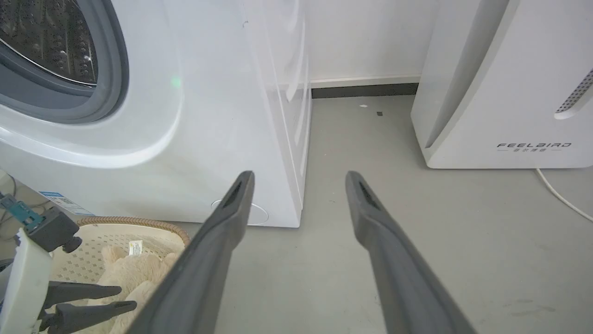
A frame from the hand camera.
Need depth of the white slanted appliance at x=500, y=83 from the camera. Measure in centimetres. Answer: It's about 35.4 centimetres away.
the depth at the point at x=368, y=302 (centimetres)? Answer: 40.6 centimetres.
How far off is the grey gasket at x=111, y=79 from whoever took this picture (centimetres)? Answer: 26.3 centimetres.
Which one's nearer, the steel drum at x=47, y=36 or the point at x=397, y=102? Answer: The nearer one is the steel drum at x=47, y=36.
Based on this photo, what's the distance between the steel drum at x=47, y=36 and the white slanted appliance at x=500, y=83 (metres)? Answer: I get 0.831 metres.
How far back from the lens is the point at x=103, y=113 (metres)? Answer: That's 0.309 metres.
